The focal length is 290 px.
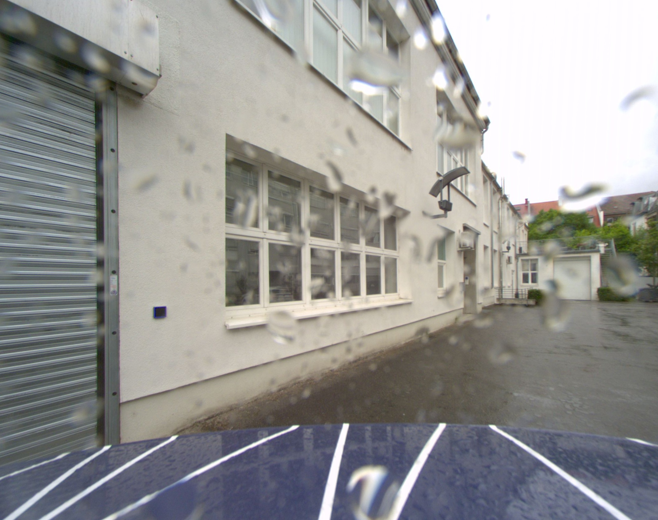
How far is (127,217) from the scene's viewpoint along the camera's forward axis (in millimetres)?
2587

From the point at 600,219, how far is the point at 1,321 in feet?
246

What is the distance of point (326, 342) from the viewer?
4.39 metres

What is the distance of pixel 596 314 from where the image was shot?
69.1ft

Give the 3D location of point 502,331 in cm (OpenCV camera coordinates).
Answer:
(544, 223, 842)

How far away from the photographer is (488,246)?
16011 millimetres

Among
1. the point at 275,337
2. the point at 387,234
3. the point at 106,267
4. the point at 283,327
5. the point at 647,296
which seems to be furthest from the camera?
the point at 647,296

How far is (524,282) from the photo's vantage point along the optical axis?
29.6 m

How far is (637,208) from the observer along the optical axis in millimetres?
42620

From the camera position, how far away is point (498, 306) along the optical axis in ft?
52.4

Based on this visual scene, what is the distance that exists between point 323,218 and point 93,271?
14.2 feet

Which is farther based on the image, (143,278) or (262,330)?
(262,330)

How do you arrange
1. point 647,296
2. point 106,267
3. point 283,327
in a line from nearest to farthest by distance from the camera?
point 106,267, point 283,327, point 647,296

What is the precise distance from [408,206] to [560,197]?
2871 inches

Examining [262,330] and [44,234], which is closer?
[44,234]

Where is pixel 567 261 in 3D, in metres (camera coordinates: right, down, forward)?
(20.39, 0.10, 23.06)

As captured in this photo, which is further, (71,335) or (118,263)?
(118,263)

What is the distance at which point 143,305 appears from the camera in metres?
2.61

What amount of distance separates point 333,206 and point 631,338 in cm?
950

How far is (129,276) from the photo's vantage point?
8.40ft

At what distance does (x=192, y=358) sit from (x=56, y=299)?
1.16 meters

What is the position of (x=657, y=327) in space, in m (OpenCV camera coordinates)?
(11.13, 2.28, 8.79)

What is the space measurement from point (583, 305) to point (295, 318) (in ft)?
92.2
